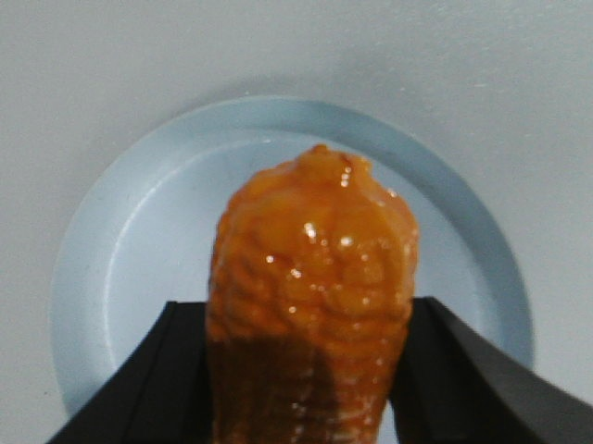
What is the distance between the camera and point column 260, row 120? 18.5 centimeters
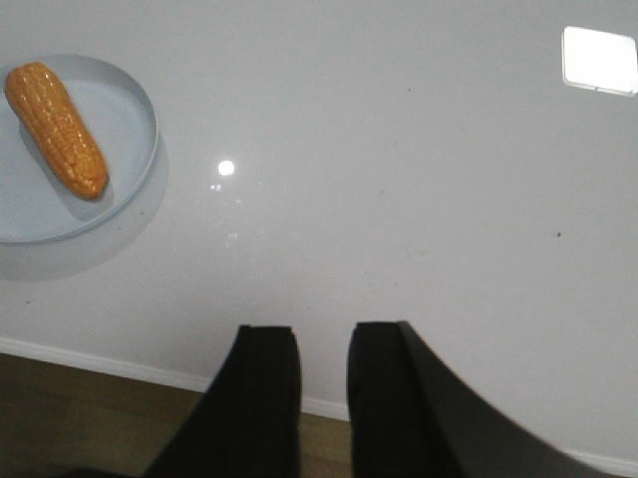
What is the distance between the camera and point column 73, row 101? 45.1 centimeters
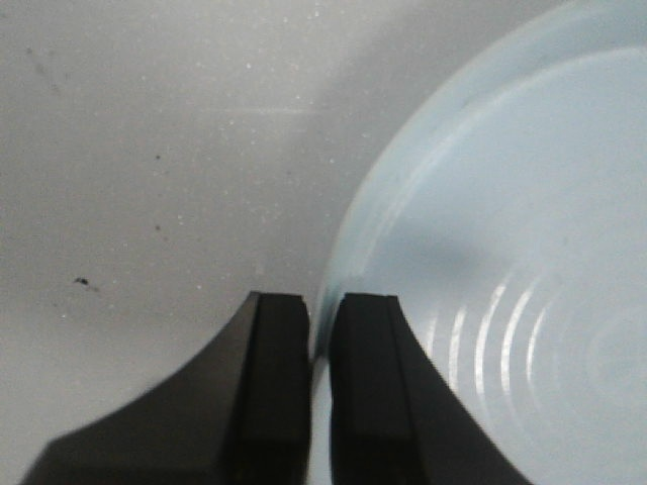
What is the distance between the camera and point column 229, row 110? 12.0 centimeters
